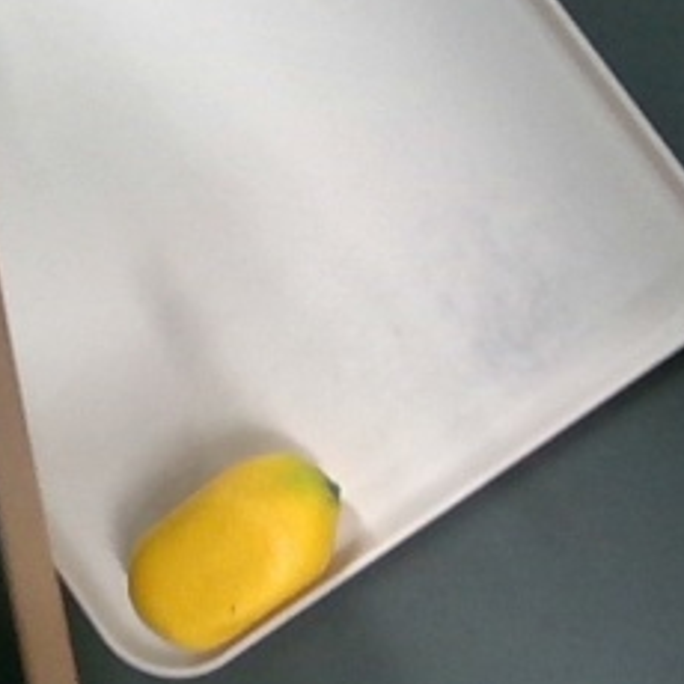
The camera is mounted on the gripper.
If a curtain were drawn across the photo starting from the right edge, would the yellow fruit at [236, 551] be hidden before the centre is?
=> No.
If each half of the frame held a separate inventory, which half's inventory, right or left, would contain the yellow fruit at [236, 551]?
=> Left.
